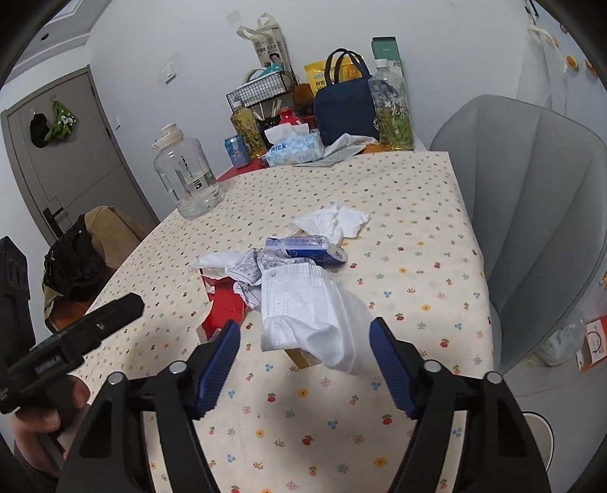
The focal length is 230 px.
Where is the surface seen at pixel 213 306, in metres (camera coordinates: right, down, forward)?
(-0.100, 0.053, 0.244)

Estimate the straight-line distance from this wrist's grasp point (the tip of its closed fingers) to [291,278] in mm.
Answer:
52

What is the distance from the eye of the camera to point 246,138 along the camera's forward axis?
73.4 cm

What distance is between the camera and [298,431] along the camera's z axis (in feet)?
0.44

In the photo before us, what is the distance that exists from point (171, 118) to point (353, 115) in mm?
1107

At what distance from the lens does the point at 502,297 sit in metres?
0.39

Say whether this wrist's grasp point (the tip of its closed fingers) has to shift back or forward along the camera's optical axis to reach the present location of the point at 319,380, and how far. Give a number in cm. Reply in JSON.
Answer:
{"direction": "forward", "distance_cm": 3.3}

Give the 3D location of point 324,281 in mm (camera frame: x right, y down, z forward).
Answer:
(16, 16, 170)

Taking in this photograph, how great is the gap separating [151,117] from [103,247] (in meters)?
1.01

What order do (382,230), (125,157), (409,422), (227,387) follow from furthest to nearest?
(125,157), (382,230), (227,387), (409,422)

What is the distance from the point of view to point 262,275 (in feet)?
0.62

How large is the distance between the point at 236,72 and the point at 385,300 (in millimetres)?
1112

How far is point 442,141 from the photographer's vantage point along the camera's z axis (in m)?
0.42

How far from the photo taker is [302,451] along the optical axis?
0.12 metres

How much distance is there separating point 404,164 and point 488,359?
38.0cm

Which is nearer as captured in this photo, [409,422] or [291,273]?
[409,422]

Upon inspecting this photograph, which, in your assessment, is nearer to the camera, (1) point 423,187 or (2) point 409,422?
(2) point 409,422

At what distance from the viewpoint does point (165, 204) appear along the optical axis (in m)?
1.52

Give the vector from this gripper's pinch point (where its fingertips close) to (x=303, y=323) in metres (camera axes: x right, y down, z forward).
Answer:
(-0.001, 0.001, 0.006)

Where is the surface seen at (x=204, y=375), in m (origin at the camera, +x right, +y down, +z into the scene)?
(-0.035, 0.041, 0.071)

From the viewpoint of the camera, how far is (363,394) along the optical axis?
144 millimetres

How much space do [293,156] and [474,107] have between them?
1.550 ft

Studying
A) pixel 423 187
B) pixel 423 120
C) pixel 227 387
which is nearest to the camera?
pixel 227 387

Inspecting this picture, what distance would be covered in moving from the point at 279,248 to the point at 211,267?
0.294 feet

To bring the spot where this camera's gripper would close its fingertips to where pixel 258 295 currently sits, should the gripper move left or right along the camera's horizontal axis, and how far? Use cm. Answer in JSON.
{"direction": "left", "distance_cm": 3.9}

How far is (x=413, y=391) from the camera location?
6.3 centimetres

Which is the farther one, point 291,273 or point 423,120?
point 423,120
